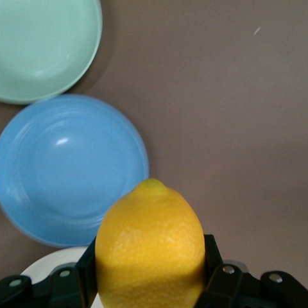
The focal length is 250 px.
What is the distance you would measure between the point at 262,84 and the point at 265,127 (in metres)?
0.062

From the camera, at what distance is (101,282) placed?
0.409ft

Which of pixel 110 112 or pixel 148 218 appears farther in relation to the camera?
pixel 110 112

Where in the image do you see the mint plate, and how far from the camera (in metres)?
[28, 45], 0.331 metres

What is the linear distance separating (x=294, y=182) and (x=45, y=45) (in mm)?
397

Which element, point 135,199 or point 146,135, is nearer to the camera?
point 135,199

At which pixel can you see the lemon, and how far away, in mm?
(150,248), 113 mm

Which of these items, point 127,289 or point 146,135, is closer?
point 127,289

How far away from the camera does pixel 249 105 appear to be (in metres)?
0.349

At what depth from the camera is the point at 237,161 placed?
35.5 cm

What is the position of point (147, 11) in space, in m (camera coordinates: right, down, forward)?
(-0.009, -0.196, 0.340)

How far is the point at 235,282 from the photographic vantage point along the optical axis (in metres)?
0.100

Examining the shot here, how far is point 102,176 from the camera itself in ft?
1.134

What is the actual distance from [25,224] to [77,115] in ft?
0.514

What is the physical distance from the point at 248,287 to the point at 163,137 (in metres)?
0.264

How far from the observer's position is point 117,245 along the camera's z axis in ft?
0.385

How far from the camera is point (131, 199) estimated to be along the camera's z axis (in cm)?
13.2

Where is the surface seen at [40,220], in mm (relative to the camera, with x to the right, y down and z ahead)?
(-151, 89, 339)

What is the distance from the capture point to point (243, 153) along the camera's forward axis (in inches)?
13.96
